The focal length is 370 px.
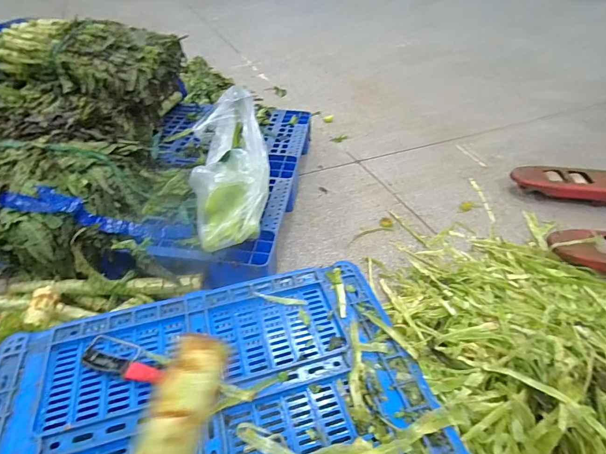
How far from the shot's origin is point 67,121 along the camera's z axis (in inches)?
43.82

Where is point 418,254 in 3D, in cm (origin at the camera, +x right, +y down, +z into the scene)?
(37.7, 8.9, 121.7)

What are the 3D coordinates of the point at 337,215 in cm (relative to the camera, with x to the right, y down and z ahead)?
(12.4, -4.2, 135.3)

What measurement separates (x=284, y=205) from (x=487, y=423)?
76.4 cm

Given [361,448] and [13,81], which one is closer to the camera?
[361,448]

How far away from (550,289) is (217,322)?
0.972 metres

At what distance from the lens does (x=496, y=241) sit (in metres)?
1.261

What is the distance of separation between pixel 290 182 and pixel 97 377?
2.822 feet

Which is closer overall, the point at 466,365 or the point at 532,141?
the point at 466,365

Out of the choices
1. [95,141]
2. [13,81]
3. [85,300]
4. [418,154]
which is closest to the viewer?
[85,300]

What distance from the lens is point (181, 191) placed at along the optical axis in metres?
1.178

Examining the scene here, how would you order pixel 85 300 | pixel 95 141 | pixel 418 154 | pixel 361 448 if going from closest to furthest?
pixel 361 448 → pixel 85 300 → pixel 95 141 → pixel 418 154

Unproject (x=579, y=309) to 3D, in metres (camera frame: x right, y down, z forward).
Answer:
(0.750, 0.225, 1.018)

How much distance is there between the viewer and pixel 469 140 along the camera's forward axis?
190.9cm

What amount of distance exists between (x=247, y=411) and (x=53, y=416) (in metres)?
0.249

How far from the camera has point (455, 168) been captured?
5.339 feet

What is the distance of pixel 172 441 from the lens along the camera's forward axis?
0.287 metres

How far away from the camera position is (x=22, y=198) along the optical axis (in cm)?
95.7

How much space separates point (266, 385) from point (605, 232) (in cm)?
123.7

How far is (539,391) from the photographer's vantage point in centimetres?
64.7

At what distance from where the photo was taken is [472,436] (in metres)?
0.621

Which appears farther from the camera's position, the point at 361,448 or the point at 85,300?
the point at 85,300

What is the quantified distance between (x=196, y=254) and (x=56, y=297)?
0.333m
